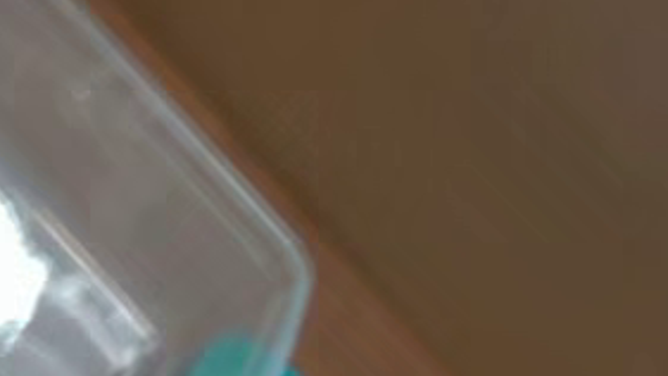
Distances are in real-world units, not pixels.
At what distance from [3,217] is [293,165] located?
0.344 meters

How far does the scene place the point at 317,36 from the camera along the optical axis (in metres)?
0.605

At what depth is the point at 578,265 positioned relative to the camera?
627mm

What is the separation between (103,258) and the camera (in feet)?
1.309

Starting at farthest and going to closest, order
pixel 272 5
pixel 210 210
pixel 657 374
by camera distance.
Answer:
pixel 657 374 → pixel 272 5 → pixel 210 210

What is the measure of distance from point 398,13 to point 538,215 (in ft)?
0.602

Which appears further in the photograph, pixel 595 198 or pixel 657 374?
pixel 657 374

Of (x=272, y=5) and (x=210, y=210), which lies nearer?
(x=210, y=210)

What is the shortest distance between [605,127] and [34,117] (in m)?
0.395

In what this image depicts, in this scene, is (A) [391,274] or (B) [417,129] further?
(A) [391,274]

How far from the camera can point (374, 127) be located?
0.621 meters

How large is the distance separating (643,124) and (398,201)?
0.175 meters

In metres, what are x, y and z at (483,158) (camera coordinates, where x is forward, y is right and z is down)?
(0.611, 0.107, -0.021)

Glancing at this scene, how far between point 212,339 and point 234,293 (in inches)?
1.00

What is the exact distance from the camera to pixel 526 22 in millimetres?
571

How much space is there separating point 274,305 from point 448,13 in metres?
0.302

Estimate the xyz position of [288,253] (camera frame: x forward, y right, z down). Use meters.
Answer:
(0.370, -0.022, 0.031)

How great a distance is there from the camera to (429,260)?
25.64 inches

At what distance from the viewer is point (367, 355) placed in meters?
0.594

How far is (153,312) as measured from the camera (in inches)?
15.89

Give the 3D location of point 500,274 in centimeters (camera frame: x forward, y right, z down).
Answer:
(64.4, 12.6, 6.9)

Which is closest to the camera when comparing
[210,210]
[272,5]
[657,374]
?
[210,210]

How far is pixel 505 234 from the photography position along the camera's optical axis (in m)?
0.630
